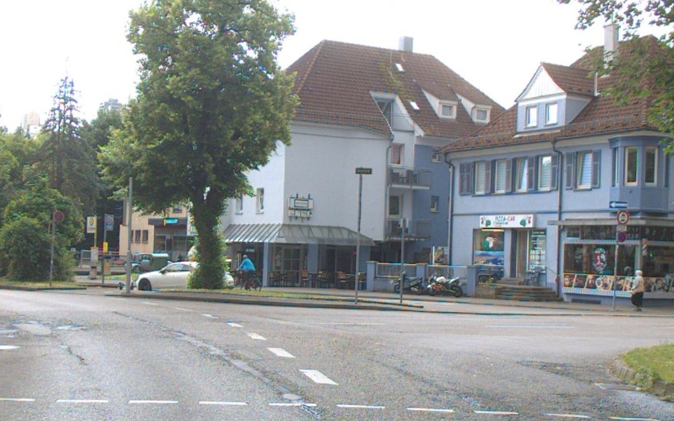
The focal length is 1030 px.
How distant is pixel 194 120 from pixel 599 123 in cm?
1947

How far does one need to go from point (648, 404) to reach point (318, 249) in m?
46.0

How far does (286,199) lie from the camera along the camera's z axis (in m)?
56.5

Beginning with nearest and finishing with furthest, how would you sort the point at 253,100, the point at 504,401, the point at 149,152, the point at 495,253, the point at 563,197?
the point at 504,401
the point at 253,100
the point at 149,152
the point at 563,197
the point at 495,253

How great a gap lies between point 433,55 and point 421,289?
75.1 ft

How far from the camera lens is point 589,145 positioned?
4713cm

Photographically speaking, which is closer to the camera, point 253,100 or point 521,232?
point 253,100

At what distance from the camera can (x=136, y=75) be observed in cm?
3806

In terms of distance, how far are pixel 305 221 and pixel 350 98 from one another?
8.13 meters

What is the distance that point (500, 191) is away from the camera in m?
52.4

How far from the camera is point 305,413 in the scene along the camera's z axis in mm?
9641

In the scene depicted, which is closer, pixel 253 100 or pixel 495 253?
pixel 253 100

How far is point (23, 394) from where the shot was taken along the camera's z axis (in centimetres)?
1038

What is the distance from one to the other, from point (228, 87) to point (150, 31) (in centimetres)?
331

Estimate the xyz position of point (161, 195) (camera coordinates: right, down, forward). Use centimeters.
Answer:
(-658, -52, 3828)

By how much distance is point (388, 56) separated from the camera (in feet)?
217

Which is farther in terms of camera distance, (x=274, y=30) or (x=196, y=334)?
(x=274, y=30)

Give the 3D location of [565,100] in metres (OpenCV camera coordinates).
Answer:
(10.67, -4.90, 49.08)

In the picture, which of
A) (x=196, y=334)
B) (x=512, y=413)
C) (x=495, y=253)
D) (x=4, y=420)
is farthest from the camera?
(x=495, y=253)

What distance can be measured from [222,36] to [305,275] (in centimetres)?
2167

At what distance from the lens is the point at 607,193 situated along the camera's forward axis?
46.1 m

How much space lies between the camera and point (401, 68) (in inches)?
2593

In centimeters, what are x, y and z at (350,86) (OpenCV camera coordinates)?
(82, -709, 6169)
